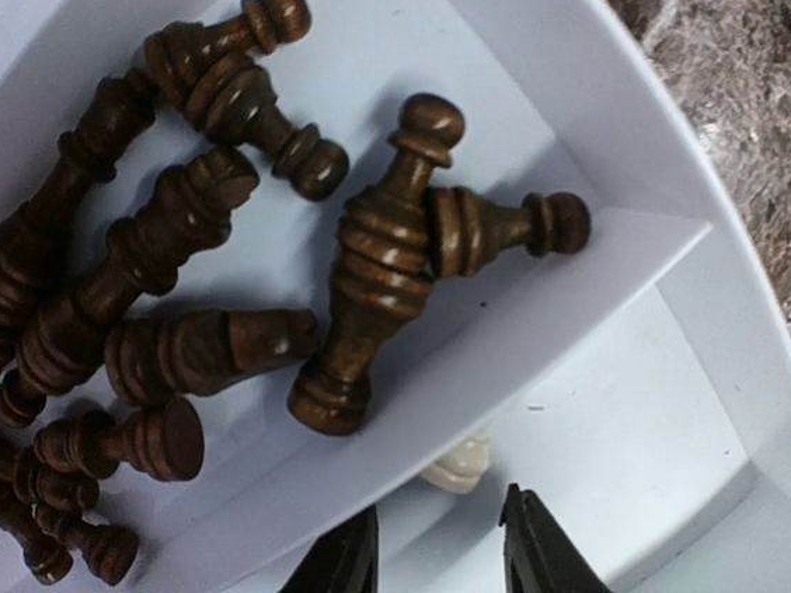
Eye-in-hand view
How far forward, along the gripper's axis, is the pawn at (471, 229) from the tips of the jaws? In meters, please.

0.005 m.

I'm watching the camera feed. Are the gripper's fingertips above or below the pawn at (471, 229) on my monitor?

Below.

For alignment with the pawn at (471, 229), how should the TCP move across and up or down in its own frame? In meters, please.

Right by 0.004 m / up by 0.062 m.

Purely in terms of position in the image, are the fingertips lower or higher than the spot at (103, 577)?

Higher.

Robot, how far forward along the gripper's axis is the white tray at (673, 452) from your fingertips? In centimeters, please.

1.1 cm.

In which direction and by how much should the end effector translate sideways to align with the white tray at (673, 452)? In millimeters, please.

Right by 57 mm.

